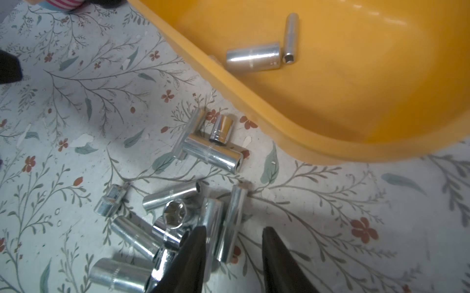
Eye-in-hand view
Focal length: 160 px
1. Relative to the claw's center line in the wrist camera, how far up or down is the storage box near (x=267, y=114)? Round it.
up by 0.07 meters
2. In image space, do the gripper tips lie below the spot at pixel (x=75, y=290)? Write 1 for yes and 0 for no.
0
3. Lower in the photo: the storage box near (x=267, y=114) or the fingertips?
the fingertips
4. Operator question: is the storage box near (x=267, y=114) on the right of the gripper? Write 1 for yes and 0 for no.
1
